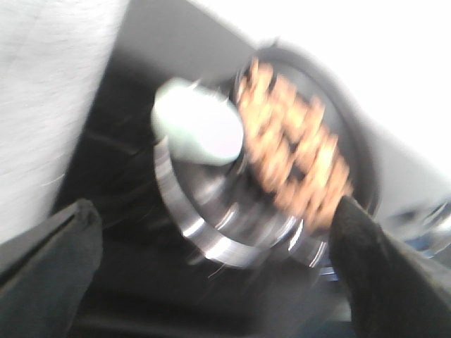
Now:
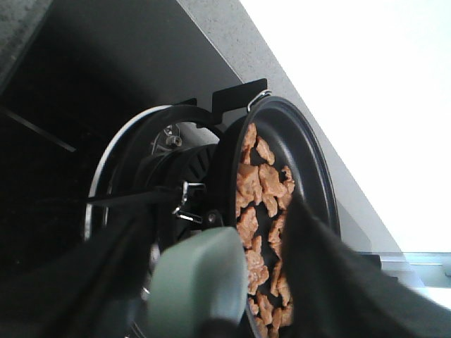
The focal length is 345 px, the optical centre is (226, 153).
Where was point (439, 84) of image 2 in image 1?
out of view
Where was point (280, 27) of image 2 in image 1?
[301, 10]
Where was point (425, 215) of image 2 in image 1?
out of view
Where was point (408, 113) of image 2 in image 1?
out of view
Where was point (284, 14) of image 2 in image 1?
out of view
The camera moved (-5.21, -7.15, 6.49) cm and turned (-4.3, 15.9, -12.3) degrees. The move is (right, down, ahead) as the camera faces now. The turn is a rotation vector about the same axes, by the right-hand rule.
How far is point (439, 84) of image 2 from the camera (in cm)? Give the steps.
Match in image 1: out of view, so can't triangulate
Depth by eye ~ 46.2 cm
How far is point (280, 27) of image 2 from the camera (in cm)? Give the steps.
Match in image 1: (301, 10)
Lens distortion: small
With the camera's turn undone = (301, 10) rotated by (4.3, -15.9, 12.3) degrees = (237, -7)
Shift in x = 237 - 280 = -43 px
Pixels from centre = 237 - 226 = 11 px
Depth = (focal length * move right - pixels from centre * move ahead) / shift = (345 * (-5.21) - 11 * 6.49) / (-43) = (-1797.45 - 71.39) / (-43) = -1868.84 / (-43) = 43.5 cm
